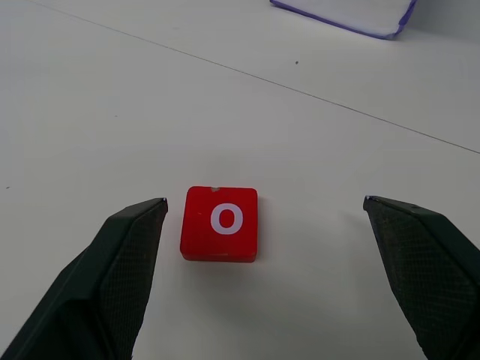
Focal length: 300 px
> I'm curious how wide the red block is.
3.0 centimeters.
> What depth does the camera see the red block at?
12.0 centimeters.
